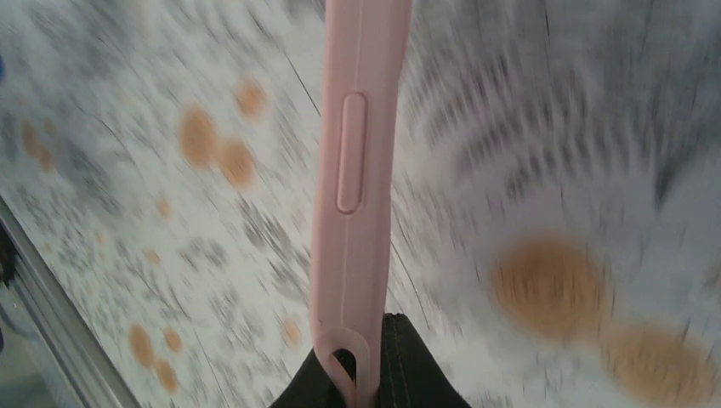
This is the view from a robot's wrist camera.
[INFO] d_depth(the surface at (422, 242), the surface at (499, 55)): 2.7 cm
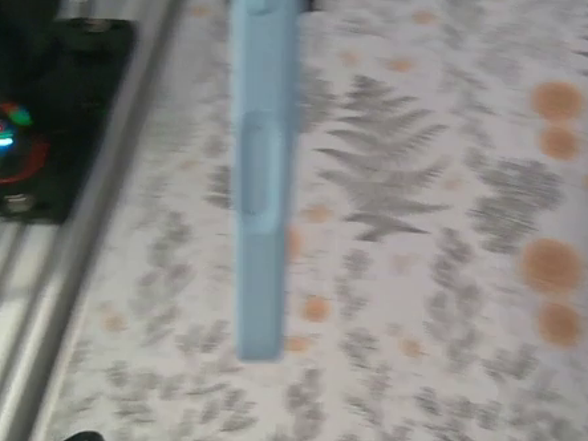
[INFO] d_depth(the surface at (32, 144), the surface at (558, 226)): 8.6 cm
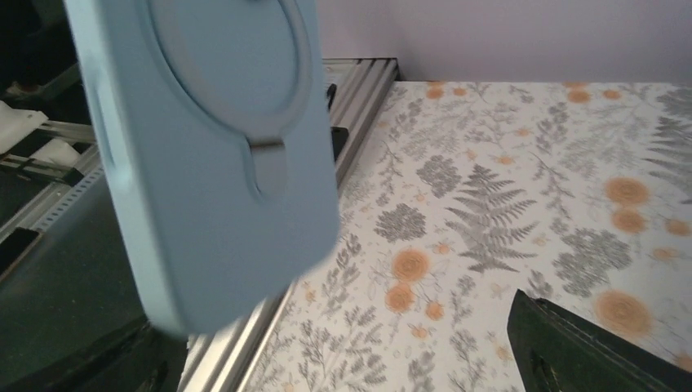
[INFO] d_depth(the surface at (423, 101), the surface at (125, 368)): 49.5 cm
